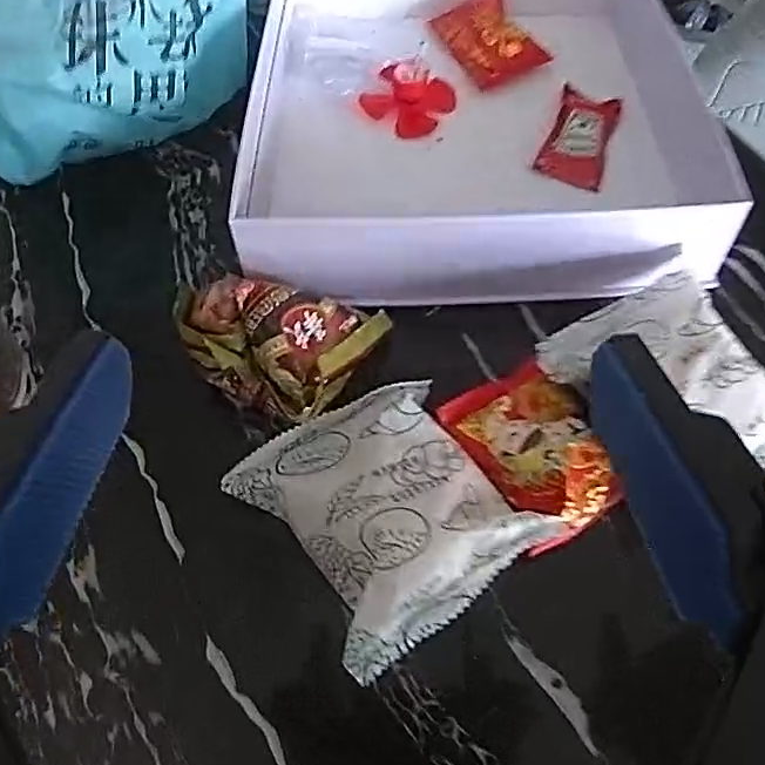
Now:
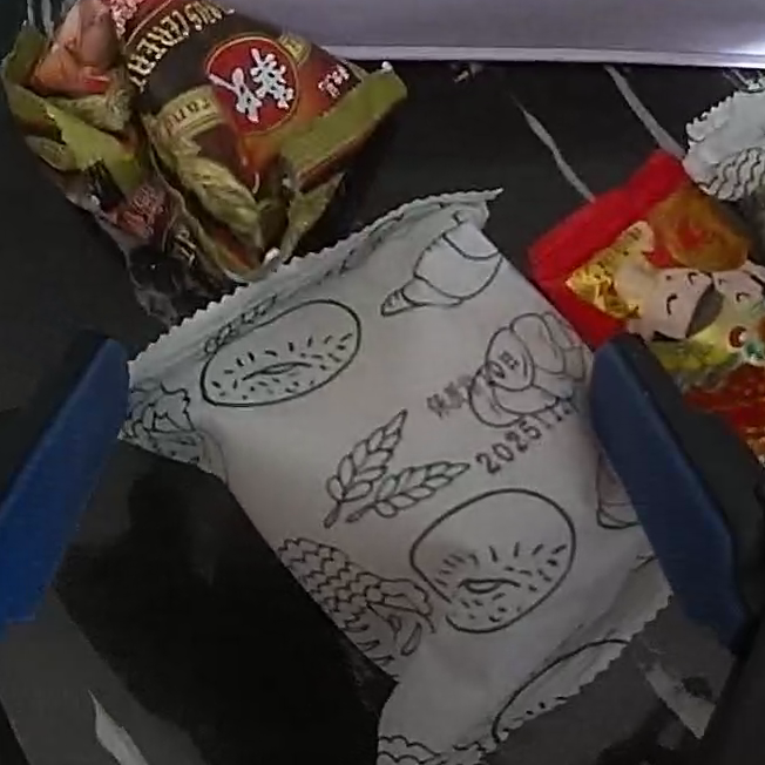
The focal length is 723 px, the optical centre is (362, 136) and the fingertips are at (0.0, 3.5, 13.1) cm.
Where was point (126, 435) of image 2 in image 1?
[238, 491]
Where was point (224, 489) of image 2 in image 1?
[284, 524]
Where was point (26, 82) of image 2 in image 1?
[188, 322]
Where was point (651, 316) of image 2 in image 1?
[500, 443]
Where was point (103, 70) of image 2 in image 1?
[231, 322]
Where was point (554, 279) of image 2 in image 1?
[450, 423]
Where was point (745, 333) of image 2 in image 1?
[553, 453]
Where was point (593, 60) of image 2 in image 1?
[511, 301]
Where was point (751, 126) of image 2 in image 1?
[583, 340]
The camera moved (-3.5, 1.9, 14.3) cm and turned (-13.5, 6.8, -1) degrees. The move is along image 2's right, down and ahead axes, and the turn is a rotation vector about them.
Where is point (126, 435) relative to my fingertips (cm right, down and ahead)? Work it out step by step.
Same point in image 1: (238, 491)
Lens distortion: too large to triangulate
Depth by eye ≈ 11.8 cm
Right of the camera ≈ -4.3 cm
Down from the camera ≈ 5.4 cm
From the fingertips = (right, down, depth) - fingertips = (-4.3, 5.4, 11.8) - (0.0, 3.5, 13.1) = (-4.3, 1.9, -1.3) cm
If I closed now, would that point be between the fingertips? maybe
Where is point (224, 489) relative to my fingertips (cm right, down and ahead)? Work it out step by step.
Same point in image 1: (284, 524)
Lens distortion: too large to triangulate
Depth by eye ≈ 12.9 cm
Right of the camera ≈ -2.7 cm
Down from the camera ≈ 7.0 cm
From the fingertips = (right, down, depth) - fingertips = (-2.7, 7.0, 12.9) - (0.0, 3.5, 13.1) = (-2.7, 3.5, -0.2) cm
If I closed now, would that point be between the fingertips? no
